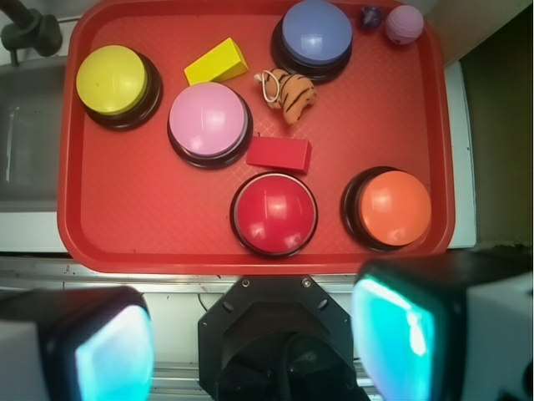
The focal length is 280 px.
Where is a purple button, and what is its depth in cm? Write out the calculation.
Position in the image: (315, 28)
Edges: (282, 32), (351, 32)
Apparent size = 351 - 282 = 69 px
Real size ≈ 6.9 cm
Distance = focal length * real size / apparent size = 280 * 6.9 / 69 = 28.0 cm
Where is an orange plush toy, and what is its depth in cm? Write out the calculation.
Position in the image: (289, 92)
Edges: (265, 70), (304, 107)
Apparent size = sqrt((304 - 265)^2 + (107 - 70)^2) = 54 px
Real size ≈ 5.2 cm
Distance = focal length * real size / apparent size = 280 * 5.2 / 54 = 27.0 cm
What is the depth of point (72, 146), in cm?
27.9
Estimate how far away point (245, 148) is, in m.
0.283
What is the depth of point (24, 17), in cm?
25.7
